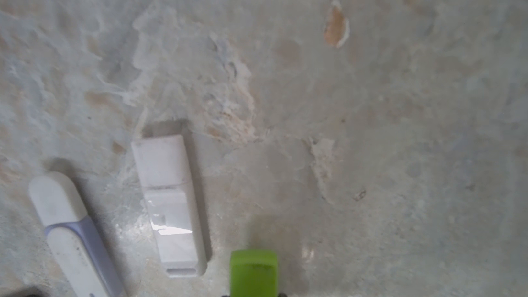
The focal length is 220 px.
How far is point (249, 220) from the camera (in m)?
0.096
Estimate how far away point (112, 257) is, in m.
0.108
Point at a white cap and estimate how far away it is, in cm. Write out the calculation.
Location: (52, 192)
Edges: (36, 209), (76, 190)
Size in the image = √((76 - 36)² + (209 - 190)²) = 44 px
Physical size ≈ 1.8 cm
Distance from the camera = focal length · physical size / size in the image = 220 · 1.8 / 44 = 9.0 cm
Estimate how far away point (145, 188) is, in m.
0.086
